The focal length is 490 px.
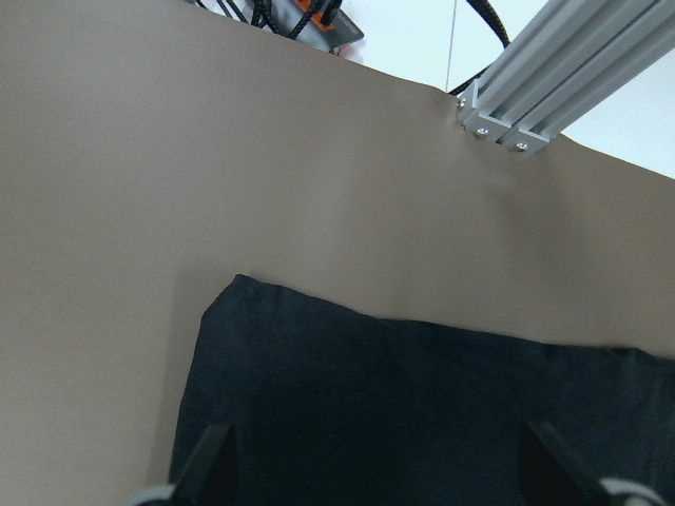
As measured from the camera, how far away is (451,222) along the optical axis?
33.5cm

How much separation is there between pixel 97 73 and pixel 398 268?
21.6 cm

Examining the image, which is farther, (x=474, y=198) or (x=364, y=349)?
(x=474, y=198)

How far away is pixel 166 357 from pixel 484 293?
201mm

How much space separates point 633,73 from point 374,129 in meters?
0.160

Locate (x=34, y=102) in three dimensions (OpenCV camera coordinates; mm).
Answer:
(-171, -86, 274)

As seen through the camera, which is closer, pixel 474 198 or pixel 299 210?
pixel 299 210

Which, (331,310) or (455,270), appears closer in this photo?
(331,310)

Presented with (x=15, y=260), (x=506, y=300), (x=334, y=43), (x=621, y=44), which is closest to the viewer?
(x=15, y=260)

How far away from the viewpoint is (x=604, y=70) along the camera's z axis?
29.6 centimetres

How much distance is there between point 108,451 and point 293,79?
0.803 ft

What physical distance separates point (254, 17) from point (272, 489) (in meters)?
0.308

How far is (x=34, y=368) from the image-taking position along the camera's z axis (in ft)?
0.767

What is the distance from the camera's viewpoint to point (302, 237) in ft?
0.976

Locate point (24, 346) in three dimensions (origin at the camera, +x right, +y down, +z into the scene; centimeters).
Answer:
(-15.1, 4.4, 23.6)

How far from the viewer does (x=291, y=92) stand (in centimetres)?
32.5

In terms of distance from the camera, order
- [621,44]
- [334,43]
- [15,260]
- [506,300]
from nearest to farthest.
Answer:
[15,260], [621,44], [506,300], [334,43]

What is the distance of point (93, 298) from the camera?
0.827 ft

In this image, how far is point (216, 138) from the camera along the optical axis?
0.299 metres

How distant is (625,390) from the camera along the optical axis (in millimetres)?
330

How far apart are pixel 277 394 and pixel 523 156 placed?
25.7cm

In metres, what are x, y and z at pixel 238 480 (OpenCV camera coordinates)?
(-0.049, 0.111, 0.243)

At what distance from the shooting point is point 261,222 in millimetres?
292
